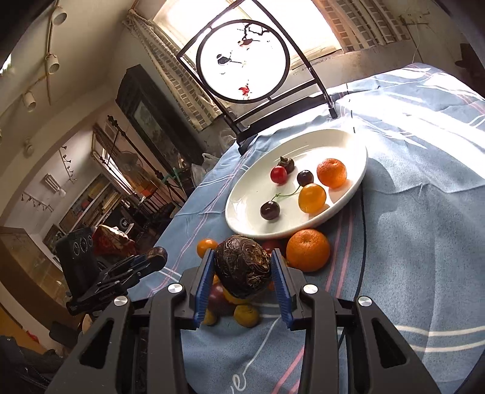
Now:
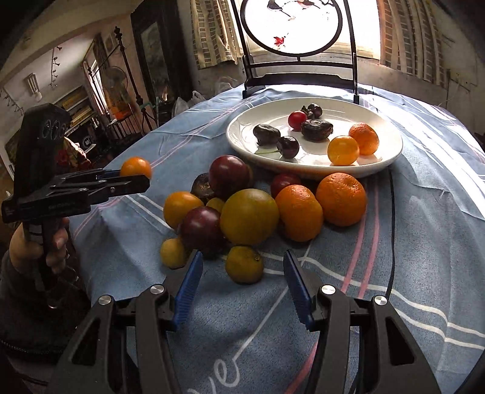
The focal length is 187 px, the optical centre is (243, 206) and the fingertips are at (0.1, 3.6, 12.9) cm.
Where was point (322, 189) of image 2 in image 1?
[287, 251]
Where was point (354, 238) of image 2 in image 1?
[326, 277]
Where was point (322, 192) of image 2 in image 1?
[288, 254]
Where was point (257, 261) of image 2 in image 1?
[251, 312]
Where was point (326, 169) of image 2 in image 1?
[294, 229]
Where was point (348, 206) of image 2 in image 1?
[306, 259]
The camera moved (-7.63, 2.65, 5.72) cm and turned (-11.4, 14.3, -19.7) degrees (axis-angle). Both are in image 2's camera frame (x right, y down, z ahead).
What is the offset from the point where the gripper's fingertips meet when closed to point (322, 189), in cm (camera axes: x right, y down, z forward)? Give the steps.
Same point in image 1: (287, 251)
Lens distortion: small
With the camera's turn undone = (287, 251) rotated by (11.4, -14.3, 19.7) degrees = (229, 217)
Disparity in x = 229 - 322 = -93 px
Pixels from centre = 229 - 243 = -14 px
Depth = (focal length * move right - pixels from centre * move ahead) / disparity = (187 * (-7.63) - (-14) * 5.72) / (-93) = (-1426.81 - (-80.08)) / (-93) = -1346.73 / (-93) = 14.5 cm
Right of the camera ≈ 6.5 cm
Down from the camera ≈ -1.4 cm
From the fingertips = (right, down, depth) - fingertips = (6.5, -1.4, 14.5) - (0.1, 3.6, 12.9) = (6.4, -5.0, 1.6) cm
Between the fingers? no
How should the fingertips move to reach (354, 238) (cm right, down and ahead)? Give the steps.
Same point in image 1: (326, 277)
Lens distortion: too large to triangulate
Estimated depth ≈ 13.3 cm
Right of the camera ≈ 9.1 cm
Down from the camera ≈ 2.6 cm
From the fingertips = (right, down, depth) - fingertips = (9.1, 2.6, 13.3) - (0.1, 3.6, 12.9) = (9.0, -1.0, 0.4) cm
Between the fingers? no
